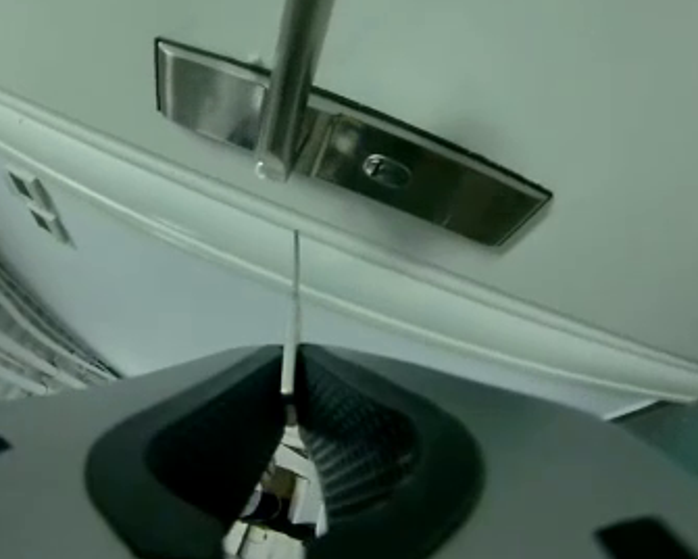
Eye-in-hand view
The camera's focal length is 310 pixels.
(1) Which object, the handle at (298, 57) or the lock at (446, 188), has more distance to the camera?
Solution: lock
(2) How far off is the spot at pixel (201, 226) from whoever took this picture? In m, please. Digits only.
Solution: 0.309
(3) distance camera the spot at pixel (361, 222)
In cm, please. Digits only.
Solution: 27.7
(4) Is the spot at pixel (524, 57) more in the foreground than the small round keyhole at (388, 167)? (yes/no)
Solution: Yes.
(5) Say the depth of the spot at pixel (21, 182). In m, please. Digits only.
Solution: 0.342
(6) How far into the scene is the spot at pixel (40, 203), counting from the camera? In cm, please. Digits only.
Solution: 38.2
